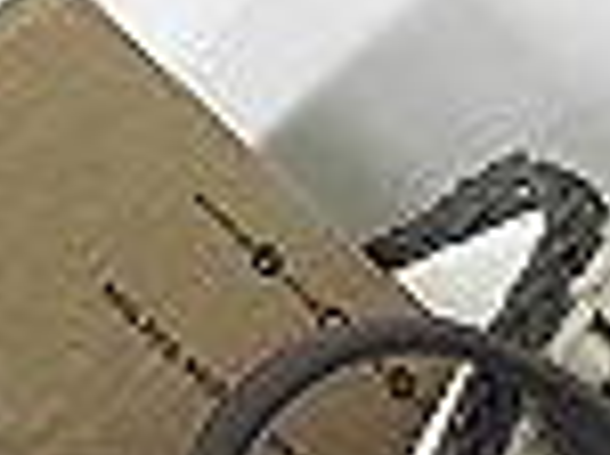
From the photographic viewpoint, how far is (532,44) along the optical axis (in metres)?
0.331

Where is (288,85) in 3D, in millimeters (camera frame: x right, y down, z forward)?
(-10, -82, 410)

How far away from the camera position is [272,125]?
0.434 meters

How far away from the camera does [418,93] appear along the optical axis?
0.374 m

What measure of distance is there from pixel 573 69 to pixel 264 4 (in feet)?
0.520

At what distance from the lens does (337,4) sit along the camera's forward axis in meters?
0.366

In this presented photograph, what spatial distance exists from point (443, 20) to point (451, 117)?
51 millimetres

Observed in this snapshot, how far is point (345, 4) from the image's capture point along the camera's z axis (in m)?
0.364

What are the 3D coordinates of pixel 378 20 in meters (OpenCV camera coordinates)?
(0.035, -0.103, 0.361)

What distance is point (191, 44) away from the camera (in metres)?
0.429

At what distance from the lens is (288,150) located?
437mm

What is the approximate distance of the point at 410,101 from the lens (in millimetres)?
378

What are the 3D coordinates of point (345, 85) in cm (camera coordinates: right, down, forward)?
(2.1, -7.7, 39.2)

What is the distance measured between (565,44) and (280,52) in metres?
0.148

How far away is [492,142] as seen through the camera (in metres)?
0.368

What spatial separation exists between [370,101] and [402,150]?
3.2cm
